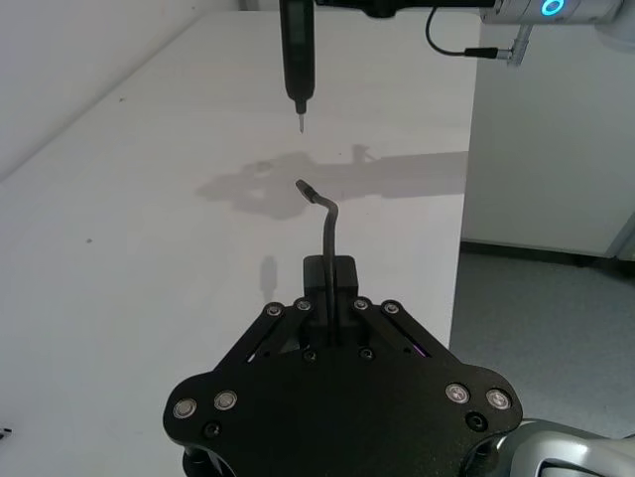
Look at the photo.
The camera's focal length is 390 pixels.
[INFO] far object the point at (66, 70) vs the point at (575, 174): point at (575, 174)
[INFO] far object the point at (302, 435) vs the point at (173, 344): point at (173, 344)
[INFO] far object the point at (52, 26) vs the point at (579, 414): point at (579, 414)
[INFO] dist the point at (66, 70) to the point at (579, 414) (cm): 138.7
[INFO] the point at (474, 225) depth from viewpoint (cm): 133.7
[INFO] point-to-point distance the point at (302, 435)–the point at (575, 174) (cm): 128.0
